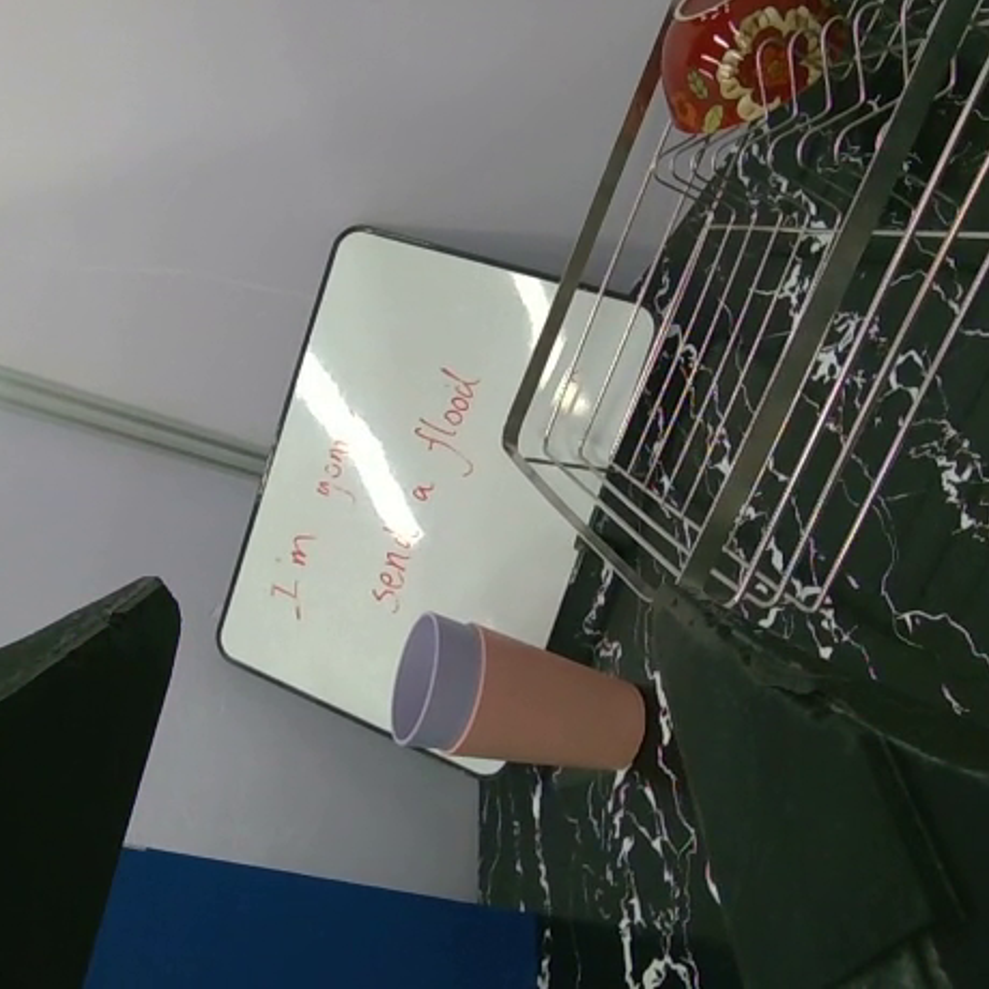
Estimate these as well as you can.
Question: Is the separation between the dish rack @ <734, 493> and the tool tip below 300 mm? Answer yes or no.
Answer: yes

